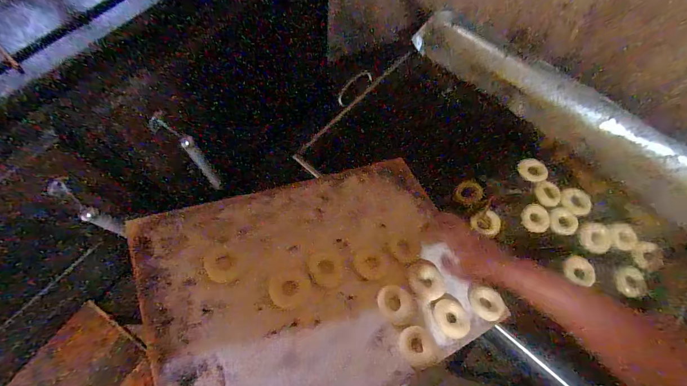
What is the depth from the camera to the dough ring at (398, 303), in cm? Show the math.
Edge pixels: (395, 285), (395, 325)
True size across the view ≈ 7.3 cm
Size in the image = 325 - 285 = 40 px
Focal length ≈ 330 px
Depth = focal length * true size / size in the image = 330 * 7.3 / 40 = 60.2 cm
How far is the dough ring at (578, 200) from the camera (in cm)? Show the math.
Edge pixels: (560, 202), (591, 202)
True size across the view ≈ 7.9 cm
Size in the image = 591 - 560 = 31 px
Depth = focal length * true size / size in the image = 330 * 7.9 / 31 = 84.1 cm
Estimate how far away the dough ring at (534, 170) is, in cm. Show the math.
Edge pixels: (517, 170), (548, 170)
True size across the view ≈ 8.2 cm
Size in the image = 548 - 517 = 31 px
Depth = focal length * true size / size in the image = 330 * 8.2 / 31 = 87.3 cm
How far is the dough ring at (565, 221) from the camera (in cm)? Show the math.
Edge pixels: (550, 221), (578, 221)
True size across the view ≈ 7.2 cm
Size in the image = 578 - 550 = 28 px
Depth = focal length * true size / size in the image = 330 * 7.2 / 28 = 84.9 cm
